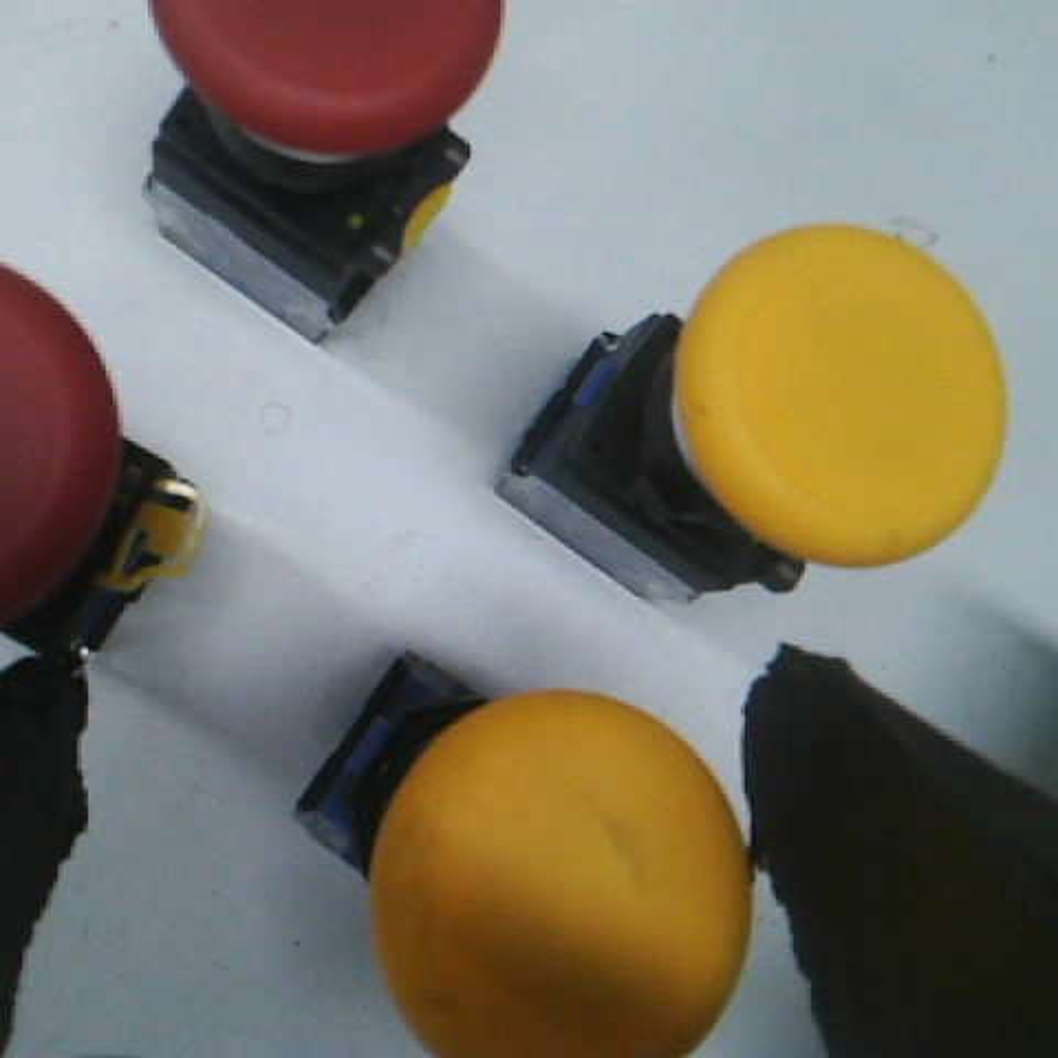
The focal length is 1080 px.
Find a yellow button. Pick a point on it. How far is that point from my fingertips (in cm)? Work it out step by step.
Where the fingertips would meet: pixel (421, 792), depth ≈ 11.6 cm
Yellow button: pixel (843, 386), depth ≈ 11.9 cm
Forward = object depth - fingertip depth = 11.9 - 11.6 = 0.3 cm
Right of the fingertips ≈ 4.6 cm
Down from the fingertips ≈ -4.4 cm
Straight-line distance = √(forward² + right² + down²) = √(0.3² + 4.6² + (-4.4)²) = 6.4 cm
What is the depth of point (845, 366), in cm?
12.0
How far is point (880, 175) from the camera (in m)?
0.212
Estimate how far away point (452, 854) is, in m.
0.104
